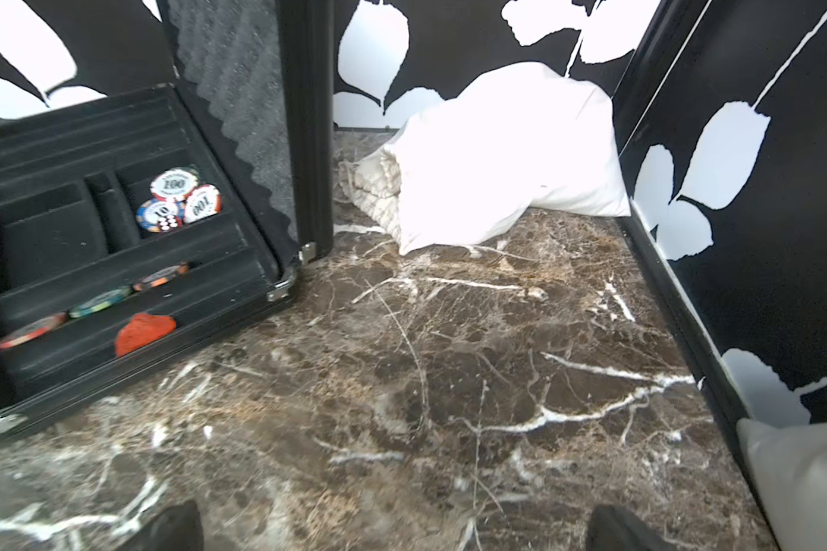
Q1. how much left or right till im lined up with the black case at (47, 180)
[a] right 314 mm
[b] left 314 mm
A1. [b]

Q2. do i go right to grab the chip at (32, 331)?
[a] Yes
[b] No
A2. [b]

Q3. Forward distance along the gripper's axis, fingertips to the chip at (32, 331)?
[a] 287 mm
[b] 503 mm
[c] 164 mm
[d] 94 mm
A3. [c]

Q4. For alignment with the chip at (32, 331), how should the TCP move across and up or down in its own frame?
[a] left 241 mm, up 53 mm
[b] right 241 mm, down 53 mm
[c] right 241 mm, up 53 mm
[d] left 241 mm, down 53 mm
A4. [d]

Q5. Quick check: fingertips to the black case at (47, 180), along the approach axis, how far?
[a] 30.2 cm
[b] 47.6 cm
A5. [a]

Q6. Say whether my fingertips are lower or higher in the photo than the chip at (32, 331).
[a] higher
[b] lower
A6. [b]

